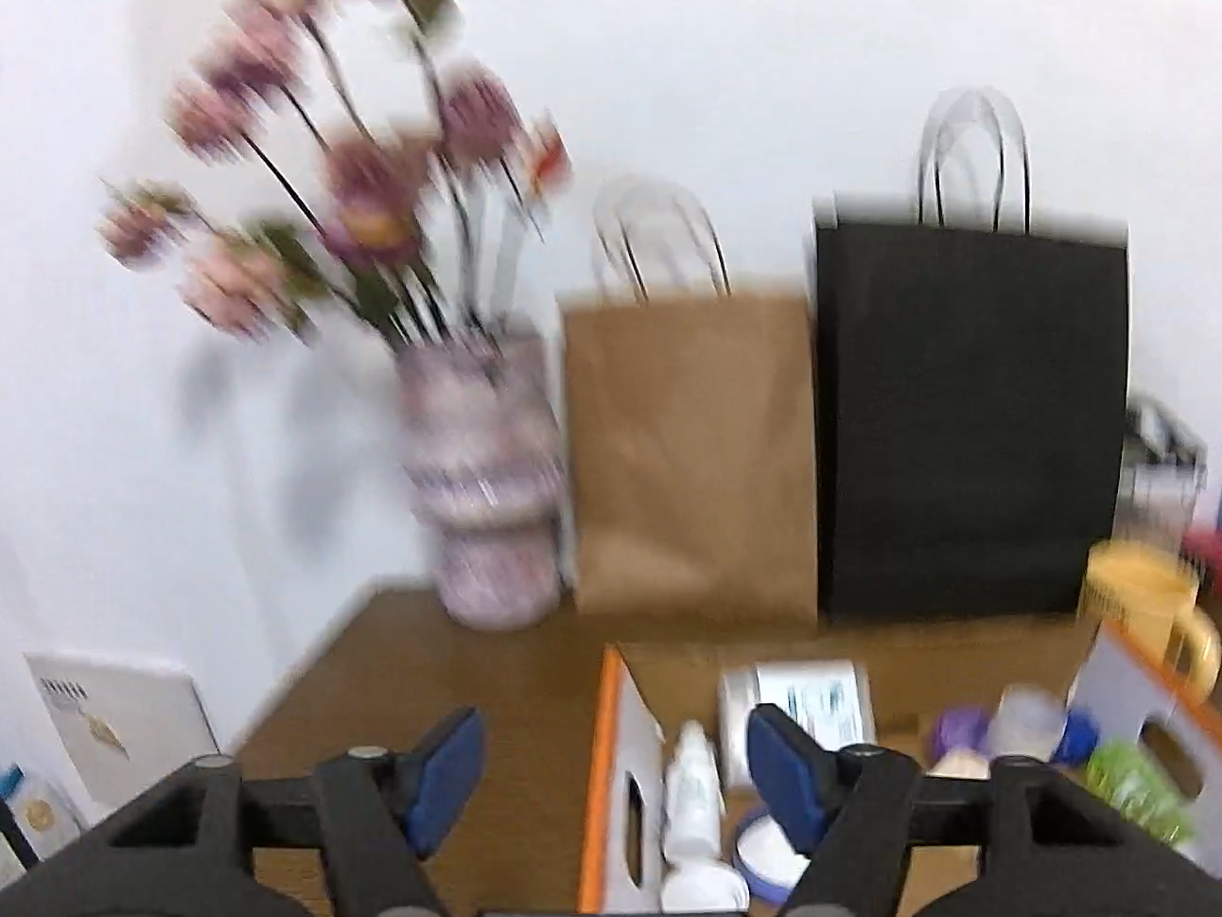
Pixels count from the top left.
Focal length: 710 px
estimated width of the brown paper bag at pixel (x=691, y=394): 206 mm
